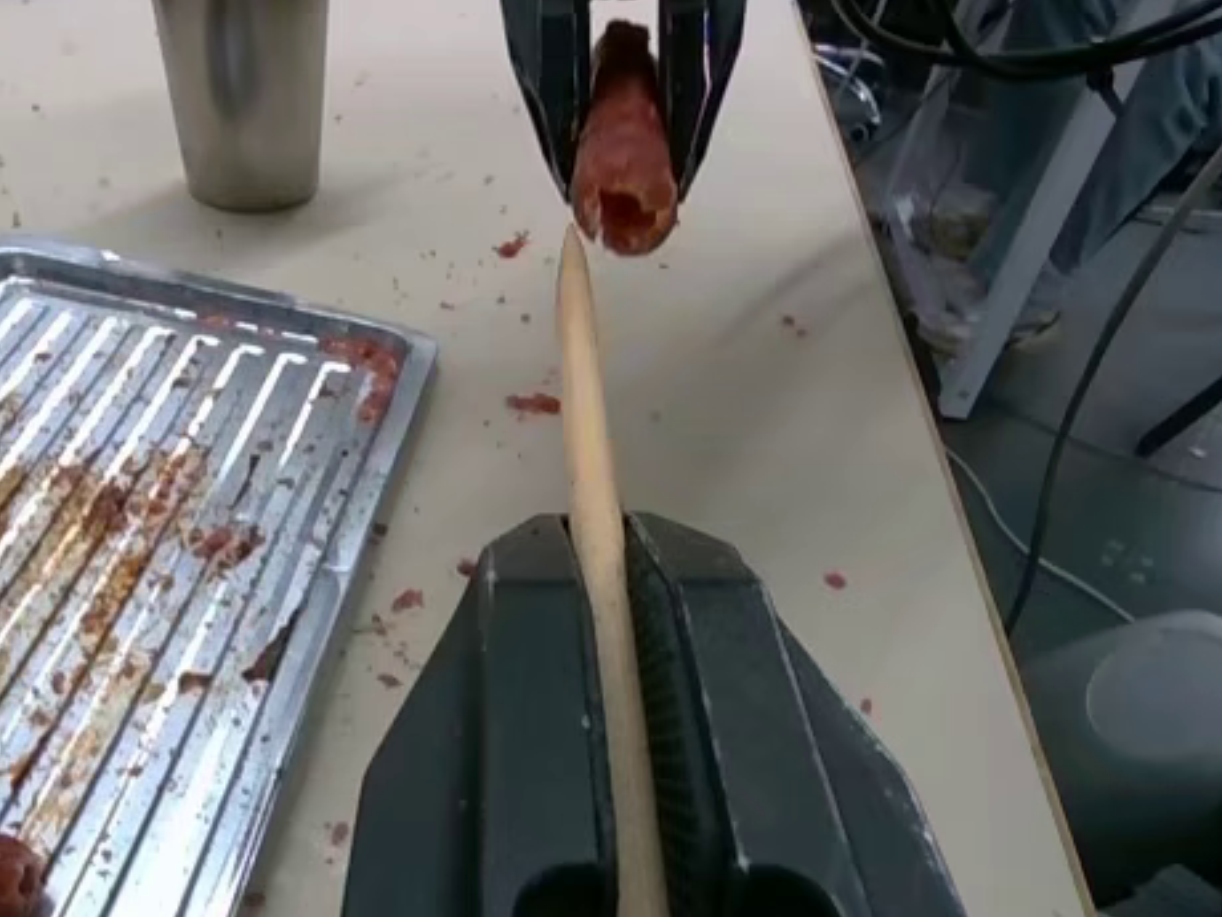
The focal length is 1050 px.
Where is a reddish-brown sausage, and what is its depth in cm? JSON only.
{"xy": [622, 190], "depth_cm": 15.5}
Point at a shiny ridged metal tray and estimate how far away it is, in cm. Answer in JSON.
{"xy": [176, 442], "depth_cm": 26.6}
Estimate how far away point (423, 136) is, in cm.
43.3
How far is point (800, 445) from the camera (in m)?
0.295
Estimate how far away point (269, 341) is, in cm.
30.2
